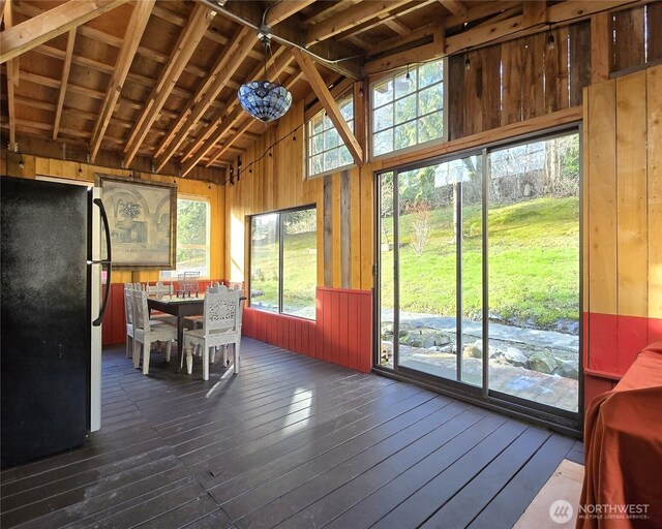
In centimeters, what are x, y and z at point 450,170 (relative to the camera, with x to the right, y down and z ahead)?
(116, -91, 337)

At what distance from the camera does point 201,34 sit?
3203 millimetres

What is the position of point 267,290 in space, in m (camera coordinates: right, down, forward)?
(-1.07, 0.45, 5.87)

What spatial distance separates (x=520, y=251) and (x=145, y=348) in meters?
4.02

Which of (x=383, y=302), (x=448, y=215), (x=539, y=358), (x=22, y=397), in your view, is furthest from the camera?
(x=383, y=302)

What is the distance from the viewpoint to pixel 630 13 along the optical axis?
92.6 inches

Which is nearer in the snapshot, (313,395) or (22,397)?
(22,397)

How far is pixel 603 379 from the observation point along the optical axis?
2.43 metres

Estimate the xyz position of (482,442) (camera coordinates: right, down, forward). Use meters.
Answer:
(1.08, 1.27, 2.47)

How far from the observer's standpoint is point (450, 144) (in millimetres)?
3285

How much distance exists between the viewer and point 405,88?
3705 mm

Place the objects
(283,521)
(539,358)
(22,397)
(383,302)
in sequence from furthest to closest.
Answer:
(383,302) → (539,358) → (22,397) → (283,521)

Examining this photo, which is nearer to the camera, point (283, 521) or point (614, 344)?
point (283, 521)

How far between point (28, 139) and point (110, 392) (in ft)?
13.0

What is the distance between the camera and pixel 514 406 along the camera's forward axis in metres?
2.90

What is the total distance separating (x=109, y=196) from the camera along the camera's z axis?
548 cm

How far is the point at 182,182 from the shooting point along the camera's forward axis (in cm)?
634

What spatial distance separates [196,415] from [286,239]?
10.2ft

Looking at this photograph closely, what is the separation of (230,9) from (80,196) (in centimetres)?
198

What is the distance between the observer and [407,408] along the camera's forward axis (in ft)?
9.98

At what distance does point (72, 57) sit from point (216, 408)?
154 inches

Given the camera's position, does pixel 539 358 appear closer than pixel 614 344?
No

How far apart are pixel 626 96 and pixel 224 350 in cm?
452
